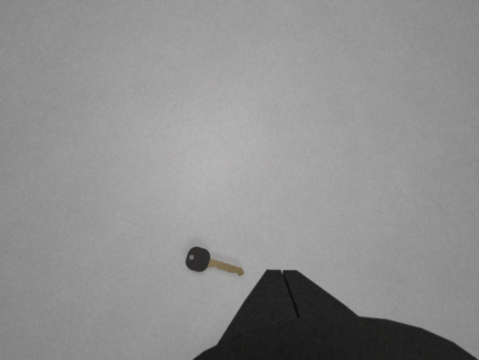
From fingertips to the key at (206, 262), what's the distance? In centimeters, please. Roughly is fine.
Estimated at 13 centimeters.
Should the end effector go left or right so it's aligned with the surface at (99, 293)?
Left, that's it.
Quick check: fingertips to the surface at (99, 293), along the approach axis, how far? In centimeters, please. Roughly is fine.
Close to 8 centimeters.
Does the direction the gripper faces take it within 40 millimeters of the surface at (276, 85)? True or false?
false
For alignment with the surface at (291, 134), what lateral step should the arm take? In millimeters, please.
34 millimeters right or so.
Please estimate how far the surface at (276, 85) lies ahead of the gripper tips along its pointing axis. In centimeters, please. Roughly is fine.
21 centimeters from the fingertips.
